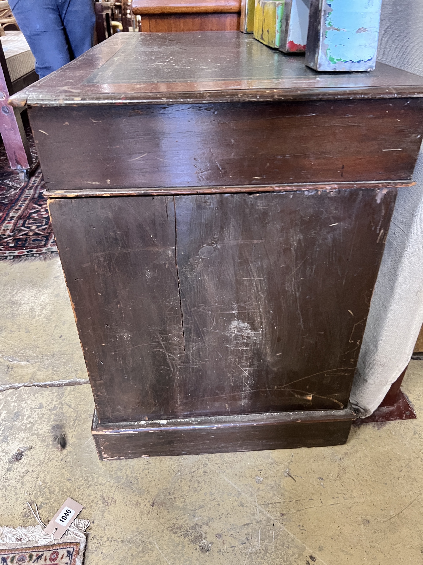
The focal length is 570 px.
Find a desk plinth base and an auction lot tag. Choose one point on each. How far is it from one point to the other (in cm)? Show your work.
Desk plinth base: pixel (223, 434), depth ~ 129.8 cm
Auction lot tag: pixel (63, 518), depth ~ 119.3 cm
Difference across the image ~ 36.9 cm
Depth difference = 129.8 - 119.3 = 10.5 cm
Total distance = sqrt(difference across the image**2 + depth difference**2) = sqrt(36.9**2 + 10.5**2) = 38.4 cm
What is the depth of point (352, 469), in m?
1.294
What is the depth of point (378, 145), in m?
0.966
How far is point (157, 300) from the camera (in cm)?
110.7
